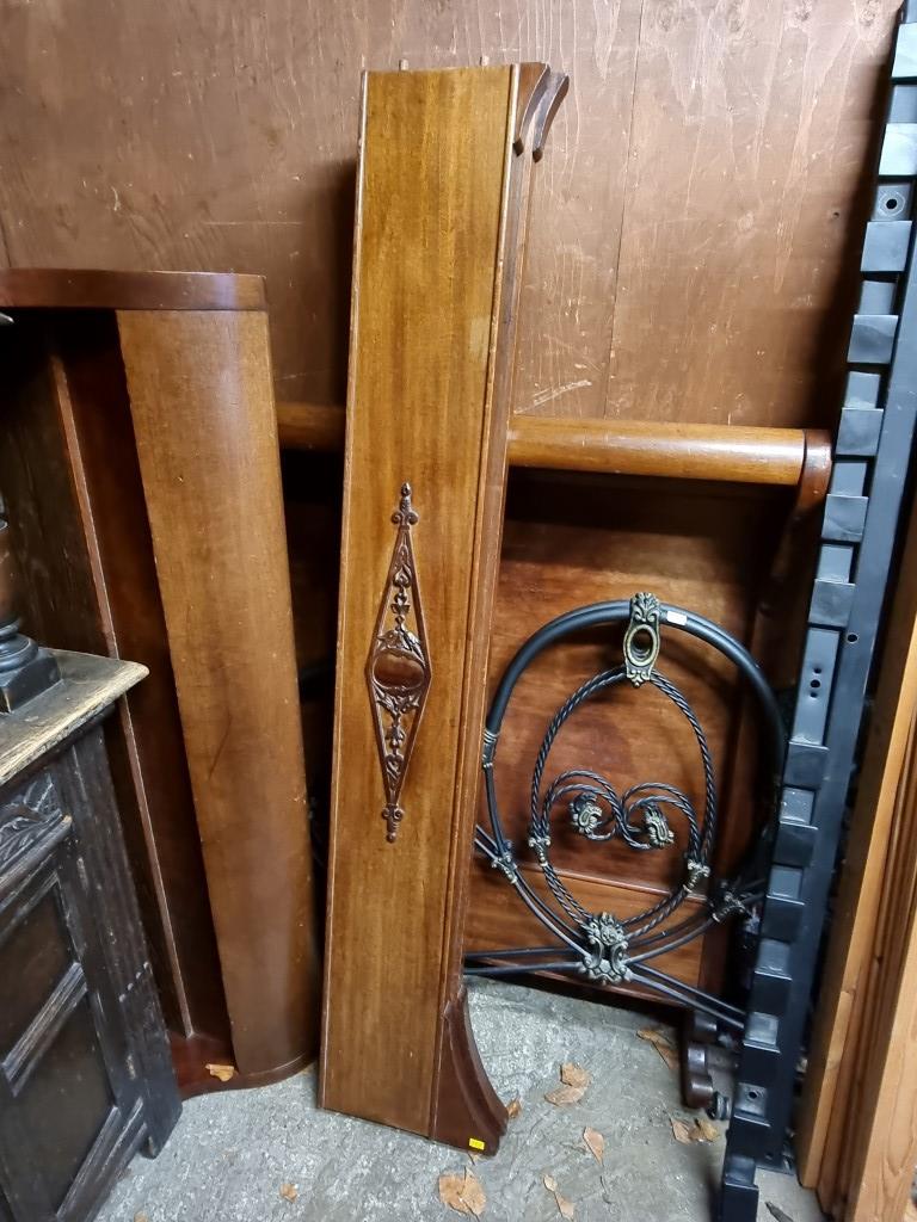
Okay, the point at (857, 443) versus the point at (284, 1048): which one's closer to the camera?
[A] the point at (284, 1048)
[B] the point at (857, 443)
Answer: B
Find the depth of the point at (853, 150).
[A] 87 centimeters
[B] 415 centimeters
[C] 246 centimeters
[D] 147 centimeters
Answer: D
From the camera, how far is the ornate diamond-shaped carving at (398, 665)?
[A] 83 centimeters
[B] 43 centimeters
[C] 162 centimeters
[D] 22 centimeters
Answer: C
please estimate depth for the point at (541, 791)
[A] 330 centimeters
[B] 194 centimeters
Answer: B
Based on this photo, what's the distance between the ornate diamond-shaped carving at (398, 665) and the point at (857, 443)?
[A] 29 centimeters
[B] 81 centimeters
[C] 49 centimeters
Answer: B
